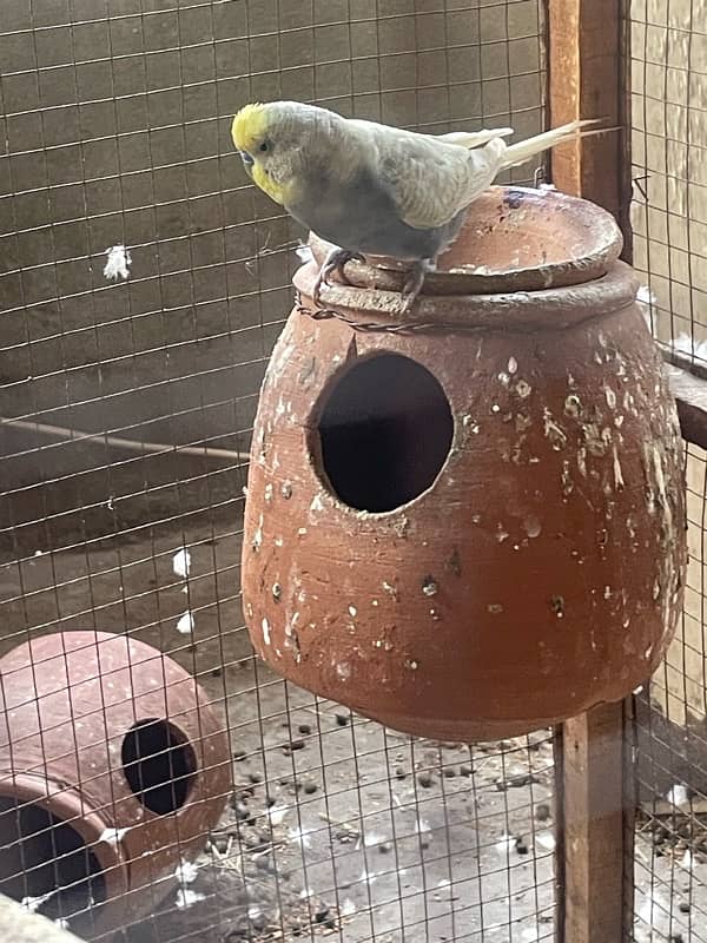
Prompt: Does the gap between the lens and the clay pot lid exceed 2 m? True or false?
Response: False

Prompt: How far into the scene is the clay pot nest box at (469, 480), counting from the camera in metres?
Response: 0.924 m

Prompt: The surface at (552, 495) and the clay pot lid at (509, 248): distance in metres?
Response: 0.149 m

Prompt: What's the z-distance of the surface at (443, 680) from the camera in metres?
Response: 0.937 m

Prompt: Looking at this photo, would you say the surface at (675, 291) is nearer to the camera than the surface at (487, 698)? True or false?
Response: False

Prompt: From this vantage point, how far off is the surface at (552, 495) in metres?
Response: 0.922 m

